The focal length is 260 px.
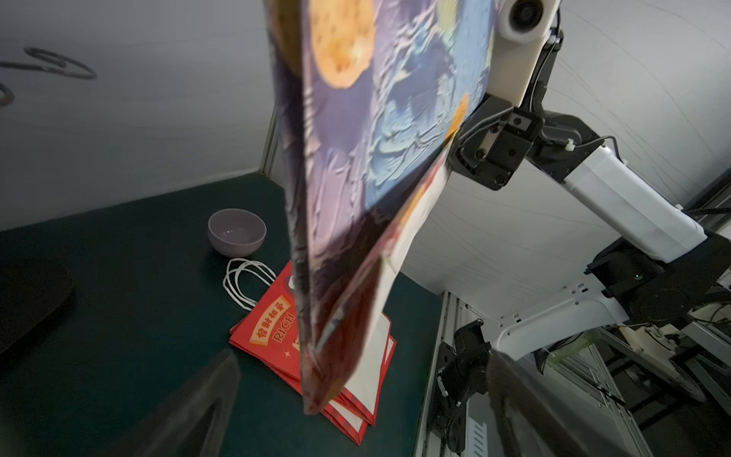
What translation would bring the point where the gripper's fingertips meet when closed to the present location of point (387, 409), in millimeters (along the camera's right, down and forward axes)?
(46, 257, 351)

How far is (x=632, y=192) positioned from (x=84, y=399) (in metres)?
0.684

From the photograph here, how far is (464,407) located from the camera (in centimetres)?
49.4

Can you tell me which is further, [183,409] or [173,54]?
[173,54]

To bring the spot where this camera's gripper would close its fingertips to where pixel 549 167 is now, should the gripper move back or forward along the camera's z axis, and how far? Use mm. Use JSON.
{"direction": "forward", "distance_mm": 200}

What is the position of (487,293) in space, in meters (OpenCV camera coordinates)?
(0.373, 0.202, 0.757)

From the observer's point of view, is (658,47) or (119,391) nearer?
(119,391)

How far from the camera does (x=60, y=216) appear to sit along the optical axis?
46.7 centimetres

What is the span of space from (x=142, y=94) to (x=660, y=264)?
87.1 cm

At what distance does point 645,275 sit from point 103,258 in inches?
32.42

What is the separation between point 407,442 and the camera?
42.0 cm

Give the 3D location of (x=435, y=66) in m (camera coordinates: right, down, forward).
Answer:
(0.031, -0.060, 0.107)

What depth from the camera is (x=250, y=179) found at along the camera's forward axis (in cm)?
81.3

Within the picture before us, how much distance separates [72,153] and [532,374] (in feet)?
3.575

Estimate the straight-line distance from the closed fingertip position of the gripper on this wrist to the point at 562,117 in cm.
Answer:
33.0

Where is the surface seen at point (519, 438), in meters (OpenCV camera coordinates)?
(0.049, 0.063, 0.080)

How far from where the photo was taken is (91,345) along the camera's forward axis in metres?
0.343

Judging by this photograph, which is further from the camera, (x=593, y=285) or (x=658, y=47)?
(x=658, y=47)

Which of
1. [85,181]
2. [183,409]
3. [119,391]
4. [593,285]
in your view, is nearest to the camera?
[183,409]

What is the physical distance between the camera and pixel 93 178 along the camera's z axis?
0.489m

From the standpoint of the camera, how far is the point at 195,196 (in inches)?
25.66

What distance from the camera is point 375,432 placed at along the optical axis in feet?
1.345

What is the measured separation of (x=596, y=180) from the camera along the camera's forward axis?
29.7 centimetres

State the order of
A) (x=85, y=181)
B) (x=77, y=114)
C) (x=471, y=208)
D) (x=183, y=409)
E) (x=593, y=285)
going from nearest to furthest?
(x=183, y=409) < (x=593, y=285) < (x=77, y=114) < (x=85, y=181) < (x=471, y=208)

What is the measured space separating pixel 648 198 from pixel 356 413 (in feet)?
1.561

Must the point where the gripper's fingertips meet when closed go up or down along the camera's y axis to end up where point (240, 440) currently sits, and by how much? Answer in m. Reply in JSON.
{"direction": "down", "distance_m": 0.218}

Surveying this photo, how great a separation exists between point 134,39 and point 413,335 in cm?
76.8
